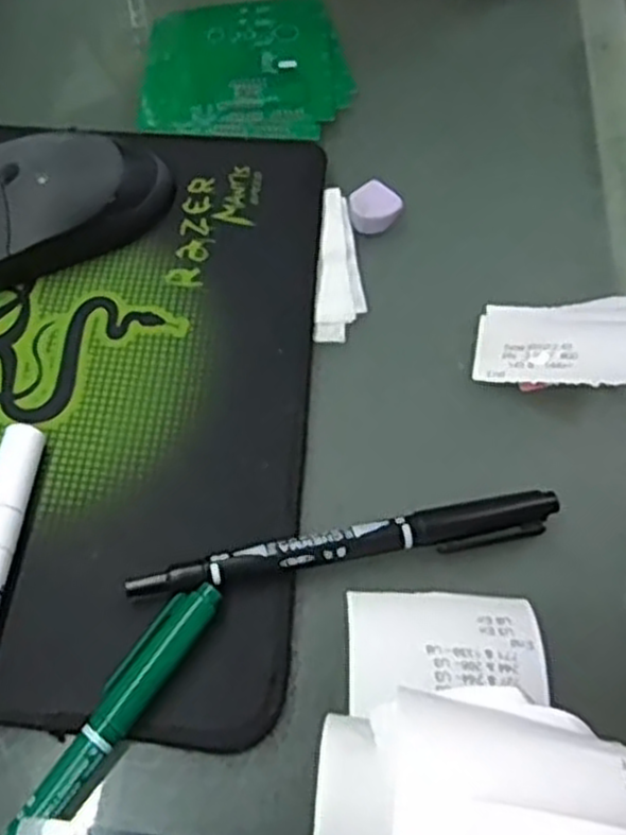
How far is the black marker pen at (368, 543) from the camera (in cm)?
26.0
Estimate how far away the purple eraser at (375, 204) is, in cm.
34.5
